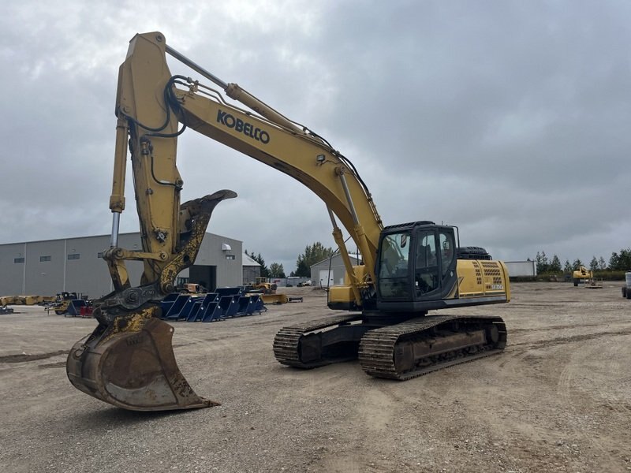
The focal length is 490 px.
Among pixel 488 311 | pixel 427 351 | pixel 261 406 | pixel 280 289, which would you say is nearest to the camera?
pixel 261 406

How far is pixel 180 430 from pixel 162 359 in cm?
92

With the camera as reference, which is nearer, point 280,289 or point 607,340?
point 607,340

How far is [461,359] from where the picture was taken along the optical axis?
989 cm

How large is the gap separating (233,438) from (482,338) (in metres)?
6.99

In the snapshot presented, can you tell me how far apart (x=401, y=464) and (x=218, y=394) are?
3.73m

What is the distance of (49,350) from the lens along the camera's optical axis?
1366cm

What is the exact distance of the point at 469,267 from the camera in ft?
34.0

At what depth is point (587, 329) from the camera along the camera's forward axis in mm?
14586

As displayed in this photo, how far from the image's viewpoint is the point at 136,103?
6652mm

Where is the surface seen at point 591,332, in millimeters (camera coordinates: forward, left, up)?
(13852, -7791, -2708)

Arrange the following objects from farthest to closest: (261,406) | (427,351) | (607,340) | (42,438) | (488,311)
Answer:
(488,311), (607,340), (427,351), (261,406), (42,438)

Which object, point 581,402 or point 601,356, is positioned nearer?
point 581,402

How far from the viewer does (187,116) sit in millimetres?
7281

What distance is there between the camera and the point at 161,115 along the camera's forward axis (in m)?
6.90

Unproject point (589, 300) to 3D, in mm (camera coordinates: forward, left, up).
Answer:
(27266, -15247, -3576)

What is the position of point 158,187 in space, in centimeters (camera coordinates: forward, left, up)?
(670, 215, 67)

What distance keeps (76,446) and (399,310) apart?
5701 millimetres

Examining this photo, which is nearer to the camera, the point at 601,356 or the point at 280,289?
the point at 601,356

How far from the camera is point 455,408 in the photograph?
6477mm

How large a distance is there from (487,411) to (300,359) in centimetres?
397

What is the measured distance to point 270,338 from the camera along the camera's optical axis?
49.1 ft

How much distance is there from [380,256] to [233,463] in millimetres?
5648
